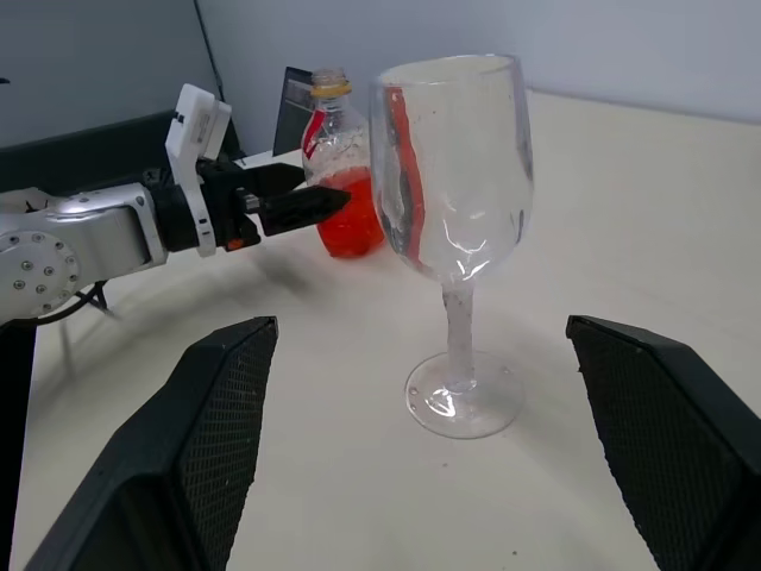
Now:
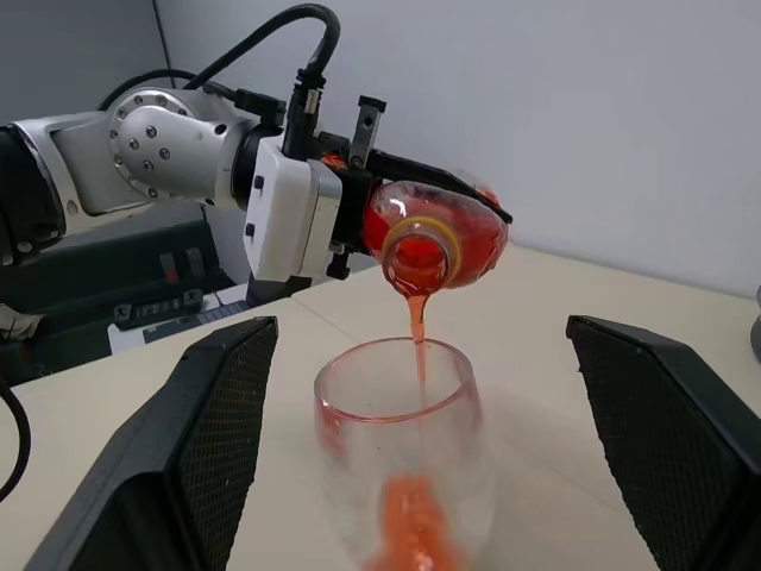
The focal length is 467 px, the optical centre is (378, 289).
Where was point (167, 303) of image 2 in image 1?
hidden
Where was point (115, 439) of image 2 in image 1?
on the gripper
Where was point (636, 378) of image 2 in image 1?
on the gripper
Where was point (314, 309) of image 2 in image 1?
hidden
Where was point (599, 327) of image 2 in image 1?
on the gripper
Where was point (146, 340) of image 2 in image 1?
hidden
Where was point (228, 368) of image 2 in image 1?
on the gripper
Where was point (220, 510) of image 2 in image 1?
on the gripper
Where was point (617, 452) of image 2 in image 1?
on the gripper
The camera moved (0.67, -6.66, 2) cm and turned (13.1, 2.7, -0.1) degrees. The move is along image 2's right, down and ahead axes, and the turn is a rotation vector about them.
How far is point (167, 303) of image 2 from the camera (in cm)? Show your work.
Match in image 1: hidden, so can't triangulate
Estimated depth ≈ 101.2 cm
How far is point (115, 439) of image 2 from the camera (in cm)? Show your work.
Match in image 1: it moves with the camera, so can't triangulate
Estimated depth ≈ 6.1 cm
